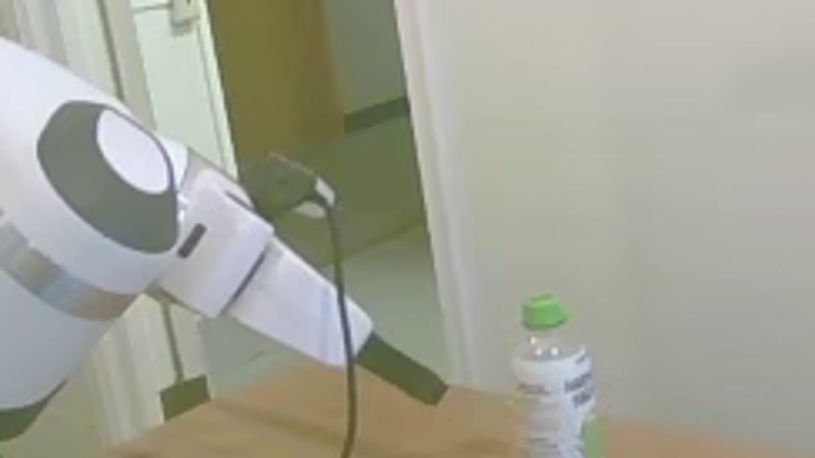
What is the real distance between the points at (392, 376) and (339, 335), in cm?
8.6
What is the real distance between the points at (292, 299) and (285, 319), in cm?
1.2
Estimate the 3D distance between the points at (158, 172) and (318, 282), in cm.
11.3
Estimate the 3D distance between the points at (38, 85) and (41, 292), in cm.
12.5
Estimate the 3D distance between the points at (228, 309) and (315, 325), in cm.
4.9
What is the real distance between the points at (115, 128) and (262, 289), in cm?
12.1
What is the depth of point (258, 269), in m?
0.739
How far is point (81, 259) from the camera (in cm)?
63.9
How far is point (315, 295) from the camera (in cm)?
74.3
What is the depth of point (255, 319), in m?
0.734
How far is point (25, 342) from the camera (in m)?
0.651
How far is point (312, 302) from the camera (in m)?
0.742
